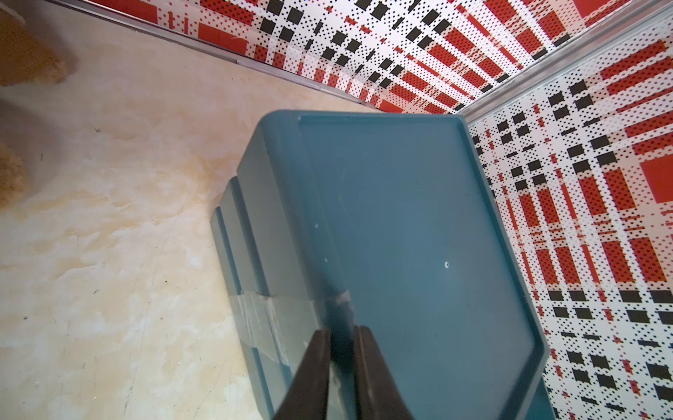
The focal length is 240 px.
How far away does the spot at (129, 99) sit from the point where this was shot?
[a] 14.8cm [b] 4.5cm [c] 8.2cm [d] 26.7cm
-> d
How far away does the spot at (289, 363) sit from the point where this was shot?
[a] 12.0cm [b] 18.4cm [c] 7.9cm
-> a
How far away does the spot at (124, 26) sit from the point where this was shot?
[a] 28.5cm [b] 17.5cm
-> a
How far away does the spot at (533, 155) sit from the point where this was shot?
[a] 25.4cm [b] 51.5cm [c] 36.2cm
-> b
